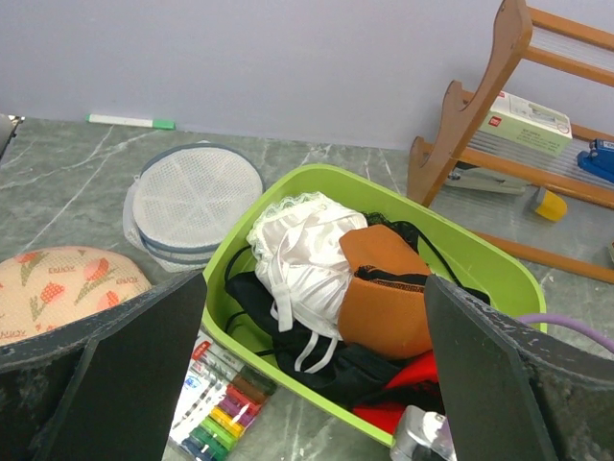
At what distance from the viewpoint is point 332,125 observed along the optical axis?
66.6 centimetres

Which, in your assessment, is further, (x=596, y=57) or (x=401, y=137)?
(x=401, y=137)

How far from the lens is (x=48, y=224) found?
517 mm

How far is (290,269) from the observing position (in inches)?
16.85

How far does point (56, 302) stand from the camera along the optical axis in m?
0.417

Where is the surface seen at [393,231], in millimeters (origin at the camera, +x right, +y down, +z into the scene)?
(107, 2, 505)

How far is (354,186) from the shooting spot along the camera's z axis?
540 mm

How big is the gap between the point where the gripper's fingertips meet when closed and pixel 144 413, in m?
0.067

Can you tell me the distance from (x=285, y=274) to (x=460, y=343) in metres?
0.325

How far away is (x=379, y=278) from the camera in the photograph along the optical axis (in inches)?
14.95

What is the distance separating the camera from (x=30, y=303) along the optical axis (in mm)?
409

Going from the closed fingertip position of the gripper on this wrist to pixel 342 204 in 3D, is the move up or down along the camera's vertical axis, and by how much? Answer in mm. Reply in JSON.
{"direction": "up", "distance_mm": 54}

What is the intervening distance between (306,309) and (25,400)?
0.357 meters

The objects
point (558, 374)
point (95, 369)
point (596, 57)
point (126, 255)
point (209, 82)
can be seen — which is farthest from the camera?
point (209, 82)

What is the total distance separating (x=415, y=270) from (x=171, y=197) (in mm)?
305

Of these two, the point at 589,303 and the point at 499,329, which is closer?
the point at 499,329

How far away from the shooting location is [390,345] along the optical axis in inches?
15.24

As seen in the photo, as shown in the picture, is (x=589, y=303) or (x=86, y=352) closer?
(x=86, y=352)

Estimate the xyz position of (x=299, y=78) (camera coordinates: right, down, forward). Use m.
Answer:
(-0.010, -0.219, 0.600)

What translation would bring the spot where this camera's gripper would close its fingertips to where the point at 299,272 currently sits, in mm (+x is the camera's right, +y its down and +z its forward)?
(-9, 24, 275)

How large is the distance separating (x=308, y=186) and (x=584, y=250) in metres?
0.468

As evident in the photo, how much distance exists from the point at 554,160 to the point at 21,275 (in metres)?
0.625

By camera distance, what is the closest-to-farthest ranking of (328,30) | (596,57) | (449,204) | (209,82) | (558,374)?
1. (558,374)
2. (596,57)
3. (328,30)
4. (209,82)
5. (449,204)

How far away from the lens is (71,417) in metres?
0.076

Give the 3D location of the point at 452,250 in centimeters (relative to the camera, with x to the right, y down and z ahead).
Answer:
(19.2, 2.6, 53.5)

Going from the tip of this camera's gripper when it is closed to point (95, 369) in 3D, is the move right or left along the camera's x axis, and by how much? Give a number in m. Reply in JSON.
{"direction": "left", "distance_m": 0.044}

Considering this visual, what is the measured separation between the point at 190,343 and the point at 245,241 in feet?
1.120
